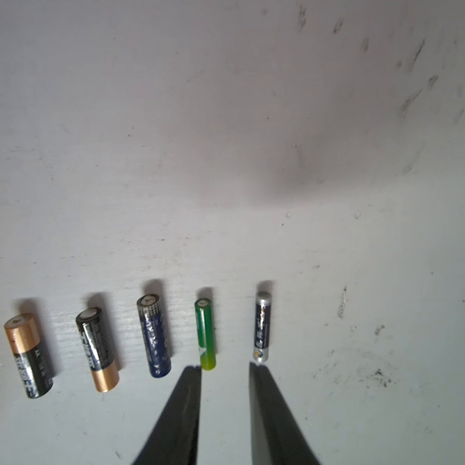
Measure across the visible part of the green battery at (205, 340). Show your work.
Actual size ≈ 4.5 cm
Opposite edges: (202, 297), (208, 370)
Size in the image = √((208 − 202)² + (370 − 297)²) = 73 px
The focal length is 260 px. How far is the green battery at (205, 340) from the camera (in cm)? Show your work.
Distance from the camera = focal length × actual size ÷ size in the image = 260 × 4.5 ÷ 73 = 16.0 cm
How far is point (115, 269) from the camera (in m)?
0.151
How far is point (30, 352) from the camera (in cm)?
15.1
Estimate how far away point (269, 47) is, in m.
0.124
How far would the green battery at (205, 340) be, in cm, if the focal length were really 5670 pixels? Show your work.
Distance from the camera = focal length × actual size ÷ size in the image = 5670 × 4.5 ÷ 73 = 349.5 cm
